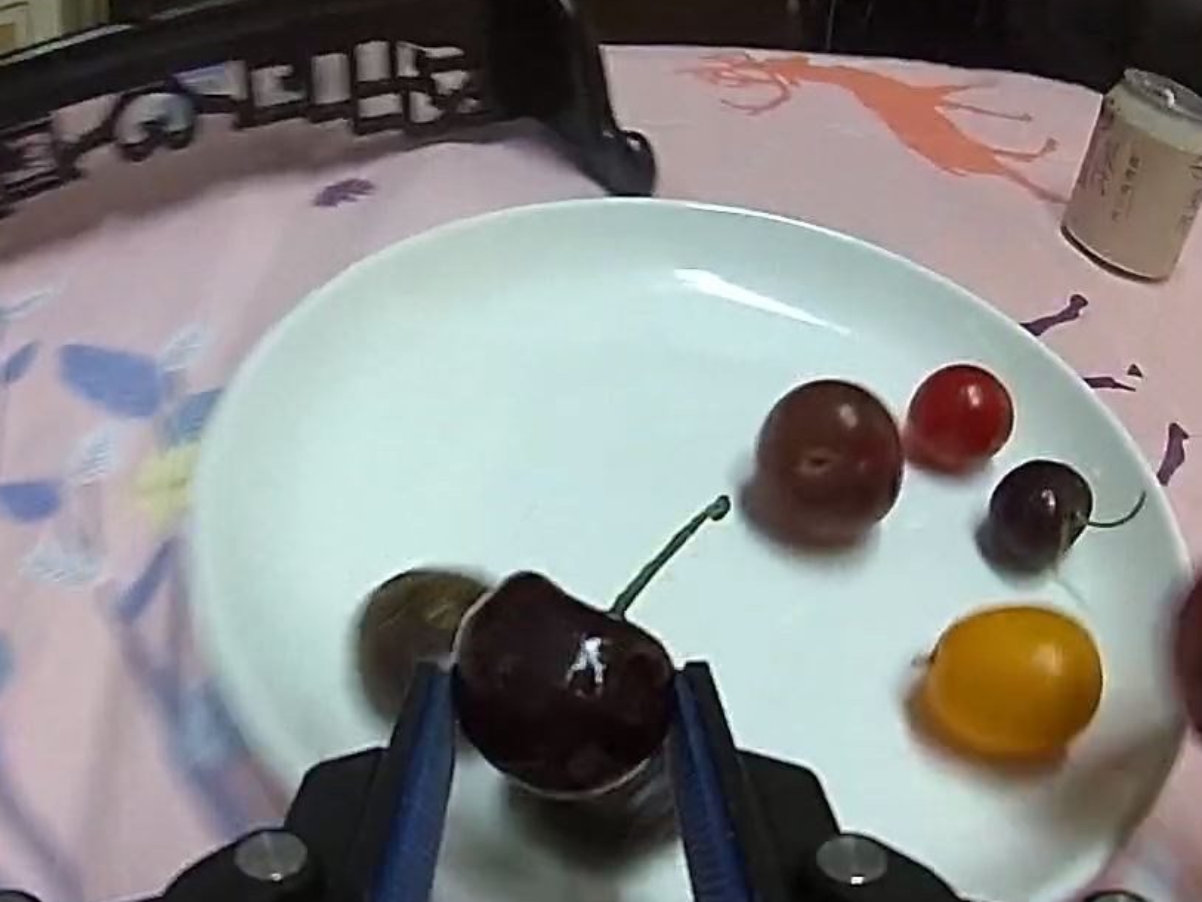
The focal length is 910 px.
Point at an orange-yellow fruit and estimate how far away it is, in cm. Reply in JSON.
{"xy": [1016, 682], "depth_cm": 17.0}
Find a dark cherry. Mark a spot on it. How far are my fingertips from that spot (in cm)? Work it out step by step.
Where the fingertips would meet: pixel (554, 691), depth ≈ 13.1 cm
Dark cherry: pixel (565, 686), depth ≈ 11.0 cm
Ahead = object depth - fingertip depth = 11.0 - 13.1 = -2.1 cm
Right of the fingertips ≈ 0.1 cm
Down from the fingertips ≈ -0.6 cm
Total distance = sqrt(ahead^2 + right^2 + down^2) = sqrt((-2.1)^2 + 0.1^2 + (-0.6)^2) = 2.2 cm
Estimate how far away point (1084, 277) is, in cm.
36.2
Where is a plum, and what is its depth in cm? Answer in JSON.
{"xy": [827, 465], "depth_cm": 21.6}
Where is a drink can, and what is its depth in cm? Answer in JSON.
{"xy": [1142, 176], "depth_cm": 34.1}
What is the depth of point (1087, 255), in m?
0.381
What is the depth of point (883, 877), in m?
0.073
